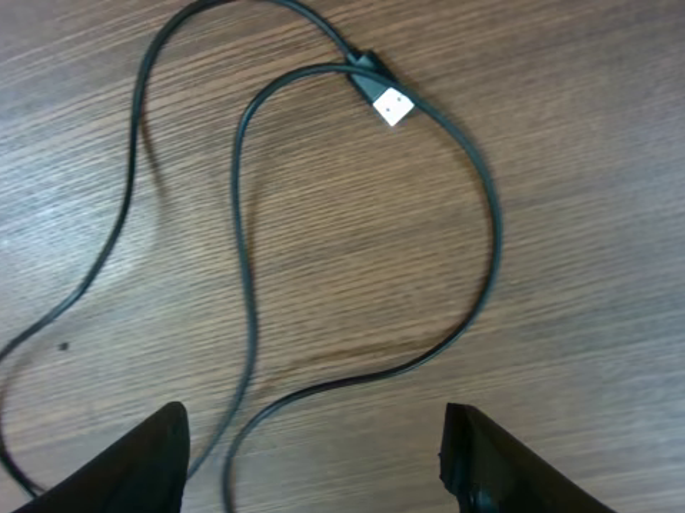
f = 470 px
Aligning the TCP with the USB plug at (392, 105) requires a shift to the right.
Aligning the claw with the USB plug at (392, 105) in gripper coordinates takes 0.028 m right and 0.049 m up.
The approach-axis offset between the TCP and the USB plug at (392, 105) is 0.129 m.
